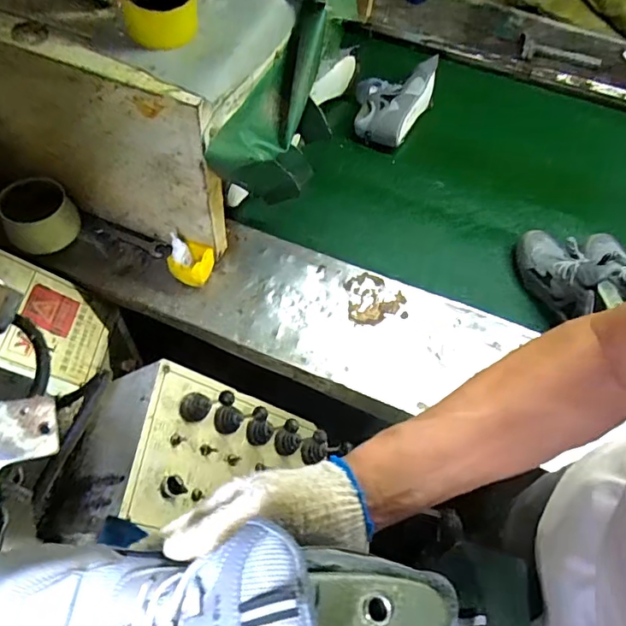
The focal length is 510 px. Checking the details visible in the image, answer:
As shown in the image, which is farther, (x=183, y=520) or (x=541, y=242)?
(x=541, y=242)

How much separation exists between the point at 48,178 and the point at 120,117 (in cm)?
29.2

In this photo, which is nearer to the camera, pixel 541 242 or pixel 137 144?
pixel 137 144

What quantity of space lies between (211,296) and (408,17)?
3.246ft

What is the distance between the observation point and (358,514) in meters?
0.369

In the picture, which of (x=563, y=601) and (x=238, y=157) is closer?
(x=563, y=601)

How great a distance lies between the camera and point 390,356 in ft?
2.884

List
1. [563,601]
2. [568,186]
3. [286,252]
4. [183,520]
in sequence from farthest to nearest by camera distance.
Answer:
[568,186]
[286,252]
[563,601]
[183,520]

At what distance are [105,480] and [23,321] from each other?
24.6cm

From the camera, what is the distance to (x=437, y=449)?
0.390m

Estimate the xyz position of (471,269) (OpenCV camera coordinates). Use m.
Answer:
(0.325, -0.089, 1.064)

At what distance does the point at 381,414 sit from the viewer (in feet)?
2.786

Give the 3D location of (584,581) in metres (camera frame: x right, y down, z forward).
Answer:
(0.232, 0.229, 0.458)

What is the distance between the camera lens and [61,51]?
2.142 ft

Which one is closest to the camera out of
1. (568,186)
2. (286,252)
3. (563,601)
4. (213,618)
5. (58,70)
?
(213,618)

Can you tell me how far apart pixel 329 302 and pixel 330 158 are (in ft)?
1.269

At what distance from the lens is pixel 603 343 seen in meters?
0.404

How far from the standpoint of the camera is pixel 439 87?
126.1 cm

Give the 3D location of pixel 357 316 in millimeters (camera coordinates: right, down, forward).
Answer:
(79, 6, 912)

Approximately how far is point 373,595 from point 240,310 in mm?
637

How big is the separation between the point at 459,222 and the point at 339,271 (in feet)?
1.053

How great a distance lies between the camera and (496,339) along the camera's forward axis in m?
0.897

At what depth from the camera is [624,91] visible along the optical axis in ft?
4.082
